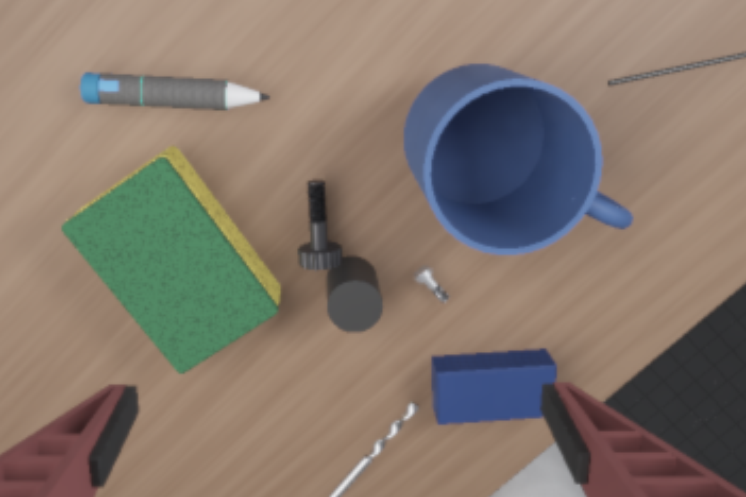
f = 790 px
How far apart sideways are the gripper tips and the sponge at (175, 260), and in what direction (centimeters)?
left: 8.4 cm
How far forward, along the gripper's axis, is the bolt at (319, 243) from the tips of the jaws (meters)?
0.277 m
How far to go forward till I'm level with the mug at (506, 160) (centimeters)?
29.3 cm
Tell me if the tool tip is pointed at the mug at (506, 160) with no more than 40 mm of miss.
no
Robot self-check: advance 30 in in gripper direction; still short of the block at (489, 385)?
no
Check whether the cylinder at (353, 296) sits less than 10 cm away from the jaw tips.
no
